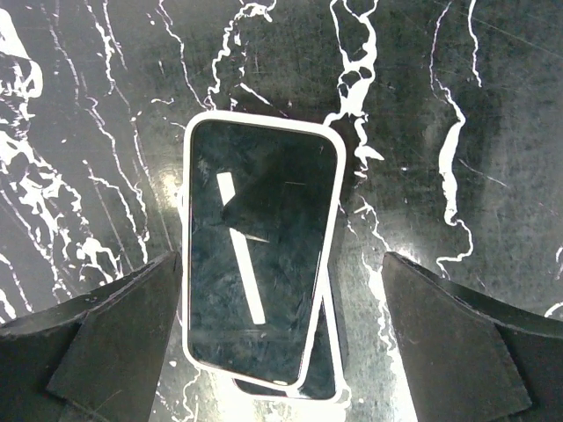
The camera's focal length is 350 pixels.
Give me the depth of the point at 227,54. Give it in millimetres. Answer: The camera is 166 mm from the point at 227,54.
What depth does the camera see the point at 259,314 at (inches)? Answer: Its depth is about 7.3 in.
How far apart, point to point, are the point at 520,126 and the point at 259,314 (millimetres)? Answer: Estimated: 151 mm.
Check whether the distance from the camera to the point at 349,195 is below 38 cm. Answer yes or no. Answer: Yes.
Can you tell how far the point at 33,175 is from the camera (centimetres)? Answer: I'd estimate 22.5 cm.
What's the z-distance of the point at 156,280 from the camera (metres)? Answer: 0.120 m.
